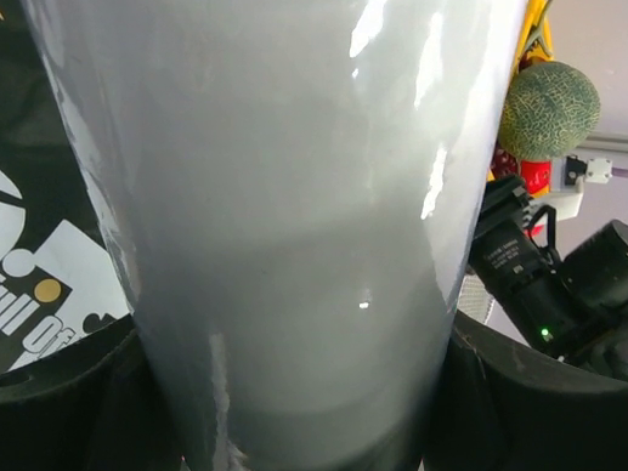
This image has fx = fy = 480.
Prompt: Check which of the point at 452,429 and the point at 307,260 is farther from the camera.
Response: The point at 452,429, I'd say.

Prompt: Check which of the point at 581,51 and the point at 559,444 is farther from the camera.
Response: The point at 581,51, I'd say.

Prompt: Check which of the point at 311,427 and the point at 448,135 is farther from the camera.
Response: The point at 311,427, I'd say.

